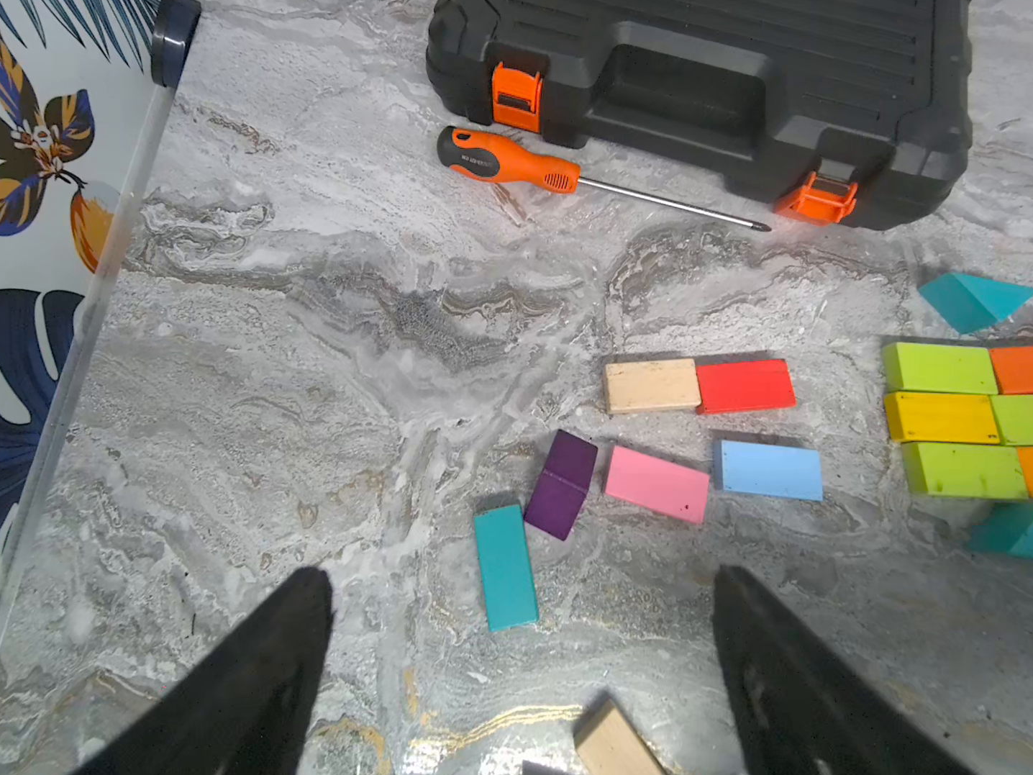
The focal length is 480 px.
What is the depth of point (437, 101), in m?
0.41
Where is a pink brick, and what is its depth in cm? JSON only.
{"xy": [652, 483], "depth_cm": 29.7}
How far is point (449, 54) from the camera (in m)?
0.34
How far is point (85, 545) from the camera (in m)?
0.30
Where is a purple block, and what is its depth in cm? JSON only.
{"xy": [556, 504], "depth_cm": 29.2}
